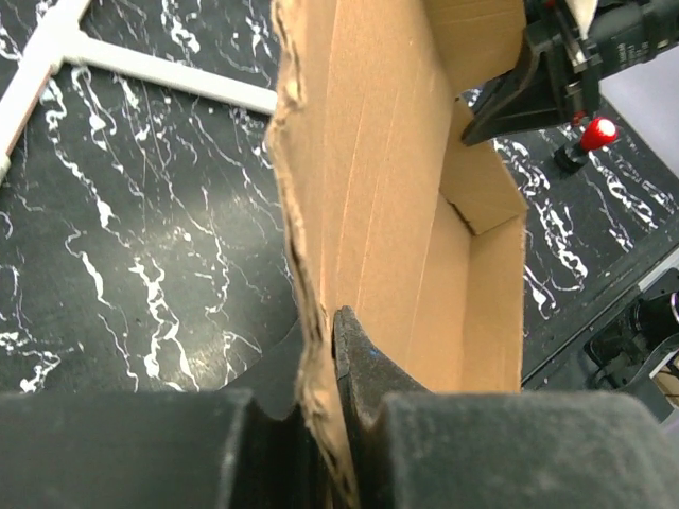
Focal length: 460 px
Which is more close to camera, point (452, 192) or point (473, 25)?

point (473, 25)

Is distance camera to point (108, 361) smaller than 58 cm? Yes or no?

yes

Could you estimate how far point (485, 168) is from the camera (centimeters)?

40.4

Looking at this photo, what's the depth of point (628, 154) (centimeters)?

68.2

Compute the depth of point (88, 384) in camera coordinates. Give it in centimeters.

39.3

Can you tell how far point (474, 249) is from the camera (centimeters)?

42.8

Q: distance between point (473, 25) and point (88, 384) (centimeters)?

41.2

